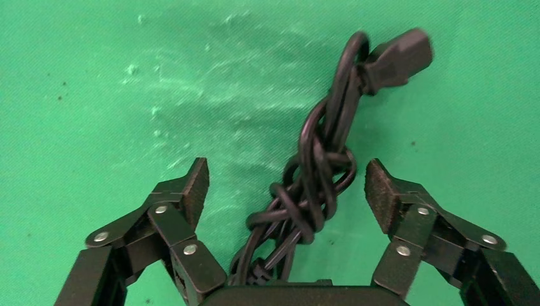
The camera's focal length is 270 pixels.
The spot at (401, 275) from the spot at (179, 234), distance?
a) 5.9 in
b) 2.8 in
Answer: b
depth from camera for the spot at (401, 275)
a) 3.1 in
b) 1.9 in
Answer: a
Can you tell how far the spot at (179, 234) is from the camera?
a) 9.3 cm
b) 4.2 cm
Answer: a
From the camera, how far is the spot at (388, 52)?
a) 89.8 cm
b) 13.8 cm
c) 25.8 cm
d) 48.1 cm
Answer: b
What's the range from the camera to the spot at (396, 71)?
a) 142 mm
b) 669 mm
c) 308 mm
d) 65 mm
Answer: a
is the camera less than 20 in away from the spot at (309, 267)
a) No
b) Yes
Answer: b
